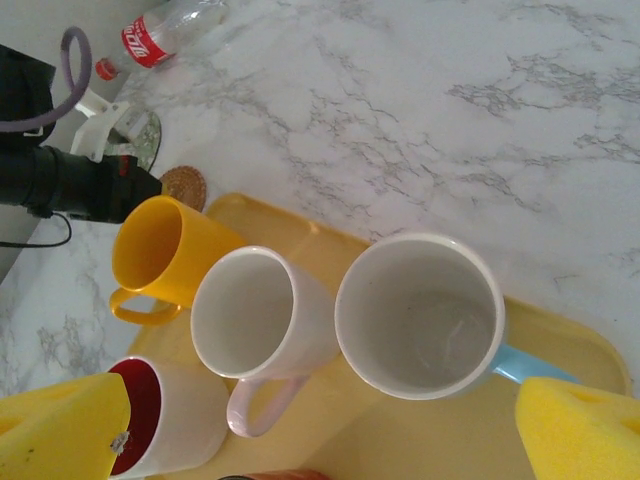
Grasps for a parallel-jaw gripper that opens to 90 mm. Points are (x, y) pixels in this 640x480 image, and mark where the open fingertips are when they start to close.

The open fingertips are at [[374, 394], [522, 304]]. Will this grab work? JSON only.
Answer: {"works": true}

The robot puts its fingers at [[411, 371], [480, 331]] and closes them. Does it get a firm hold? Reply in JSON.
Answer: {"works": false, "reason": "too_narrow"}

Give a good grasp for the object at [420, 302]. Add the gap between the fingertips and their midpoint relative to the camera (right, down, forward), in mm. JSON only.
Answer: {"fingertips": [[376, 393], [513, 290]], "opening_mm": 90, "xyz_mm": [65, 53, 207]}

